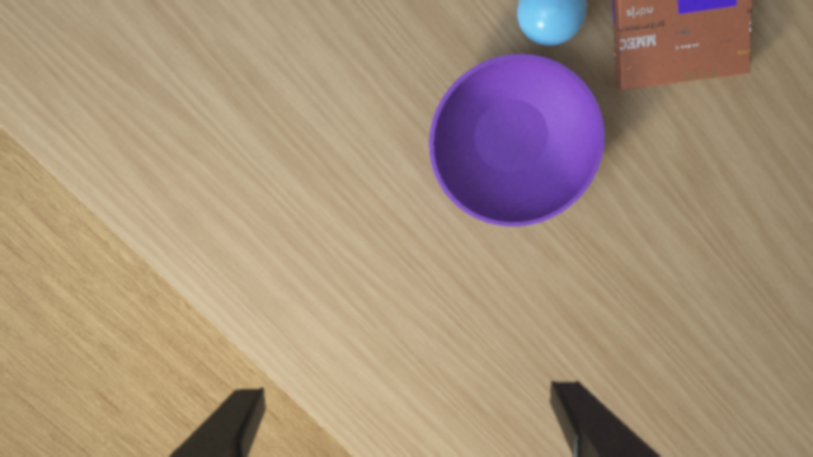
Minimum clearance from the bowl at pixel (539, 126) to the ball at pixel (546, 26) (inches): 0.3 inches
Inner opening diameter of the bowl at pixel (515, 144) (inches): 4.0 inches
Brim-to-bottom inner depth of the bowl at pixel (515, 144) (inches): 1.2 inches
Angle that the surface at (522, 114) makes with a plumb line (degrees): 90 degrees
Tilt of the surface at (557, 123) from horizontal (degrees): 25 degrees
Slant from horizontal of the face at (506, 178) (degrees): 24 degrees
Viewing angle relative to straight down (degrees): 19 degrees
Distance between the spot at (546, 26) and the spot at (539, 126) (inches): 2.8 inches
